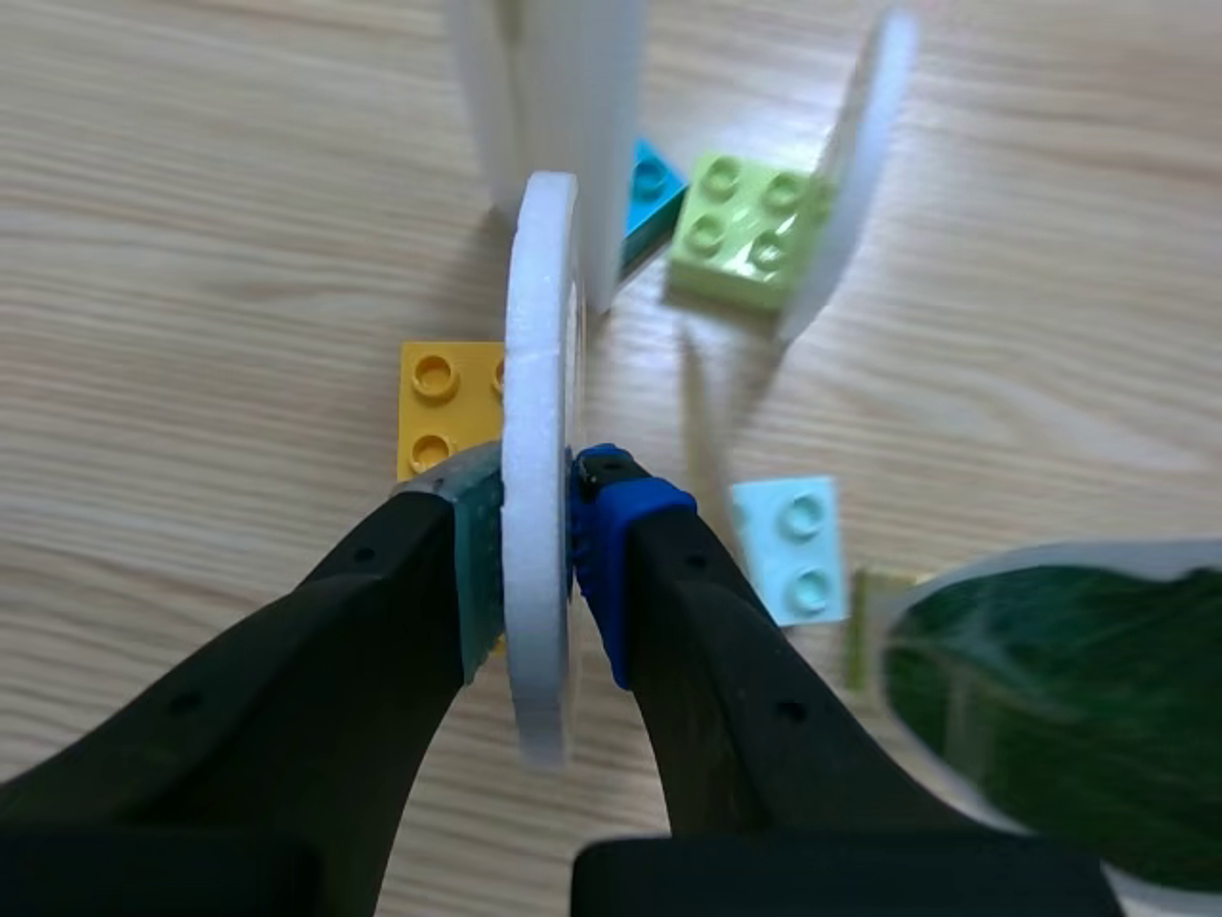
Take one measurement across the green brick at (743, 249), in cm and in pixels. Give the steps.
Actual size: about 3.6 cm
Edges: (731, 301), (765, 165)
Apparent size = sqrt((765 - 731)^2 + (301 - 165)^2) = 140 px
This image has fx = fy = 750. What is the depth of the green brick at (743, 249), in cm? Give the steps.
Depth = focal length * actual size / apparent size = 750 * 3.6 / 140 = 19.3 cm
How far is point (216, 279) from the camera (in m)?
0.212
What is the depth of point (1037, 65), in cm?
22.8
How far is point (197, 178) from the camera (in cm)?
21.5
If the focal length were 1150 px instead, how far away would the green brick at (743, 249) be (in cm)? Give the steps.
Depth = focal length * actual size / apparent size = 1150 * 3.6 / 140 = 29.6 cm
